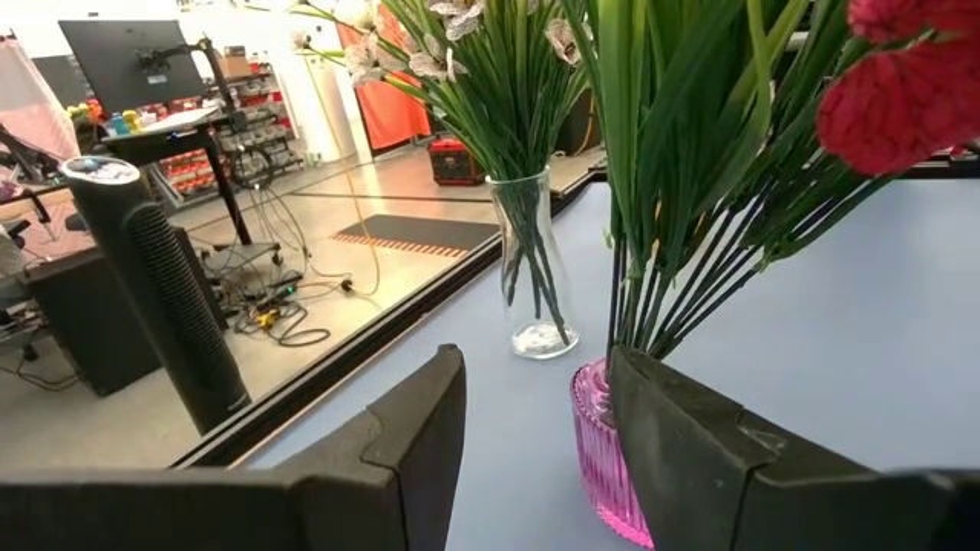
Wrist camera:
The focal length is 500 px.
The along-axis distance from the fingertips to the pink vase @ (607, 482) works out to 8.9 cm.
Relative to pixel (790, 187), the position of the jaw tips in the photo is lower.
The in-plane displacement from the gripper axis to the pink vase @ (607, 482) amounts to 4.2 cm right and 11.4 cm down.
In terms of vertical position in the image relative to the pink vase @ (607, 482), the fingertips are further up.
